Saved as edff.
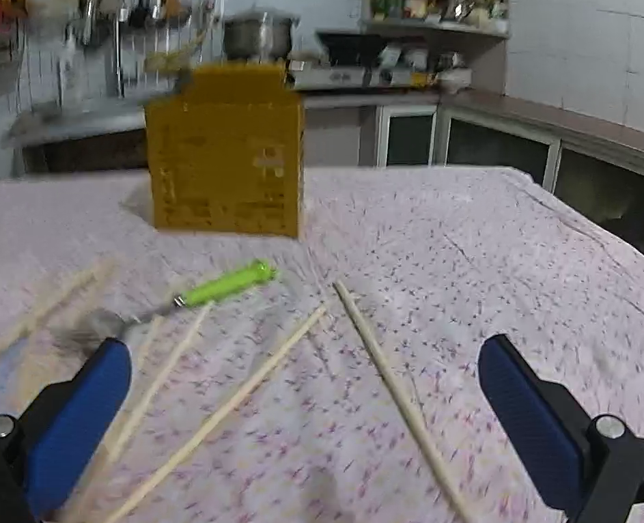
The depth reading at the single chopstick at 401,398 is 22.7 centimeters.
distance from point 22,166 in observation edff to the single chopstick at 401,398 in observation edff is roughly 104.5 centimeters
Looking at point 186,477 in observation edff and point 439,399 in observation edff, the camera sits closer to point 186,477 in observation edff.
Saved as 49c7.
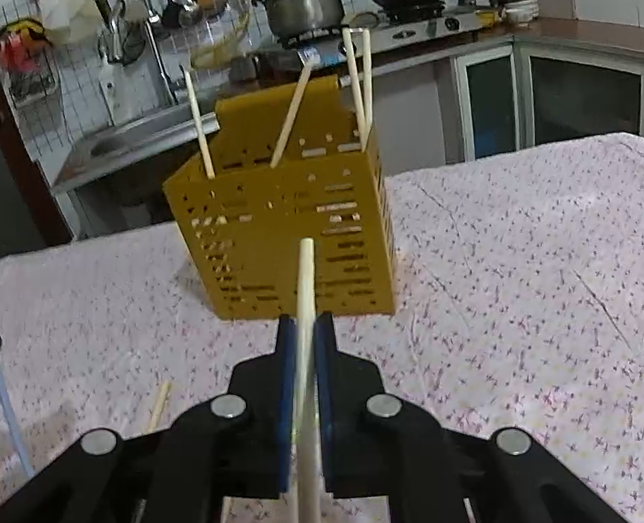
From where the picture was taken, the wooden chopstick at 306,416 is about 11.1 centimeters away.
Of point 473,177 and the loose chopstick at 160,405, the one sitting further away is point 473,177.
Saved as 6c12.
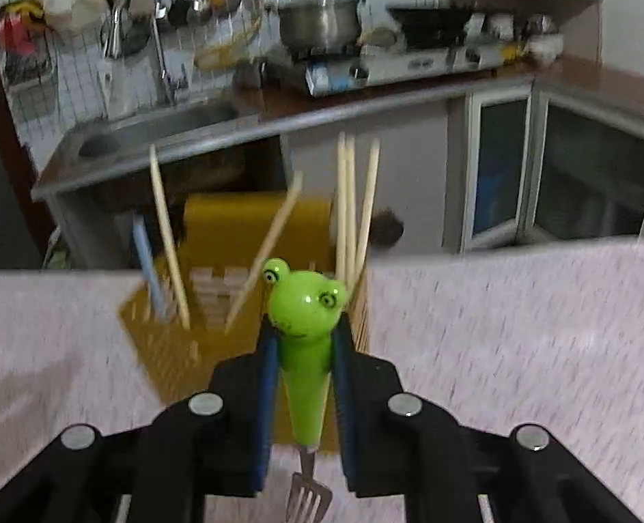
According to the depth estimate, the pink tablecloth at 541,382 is 31.0 centimeters from the camera.
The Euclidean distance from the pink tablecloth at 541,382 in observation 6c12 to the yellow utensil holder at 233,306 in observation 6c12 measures 26.0 centimeters.
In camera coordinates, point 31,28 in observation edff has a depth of 108.1 centimeters.
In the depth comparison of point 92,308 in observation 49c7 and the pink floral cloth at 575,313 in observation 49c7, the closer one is the pink floral cloth at 575,313 in observation 49c7.
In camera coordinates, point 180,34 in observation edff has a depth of 140.0 centimeters.
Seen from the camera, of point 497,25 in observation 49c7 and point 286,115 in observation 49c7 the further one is point 497,25 in observation 49c7.
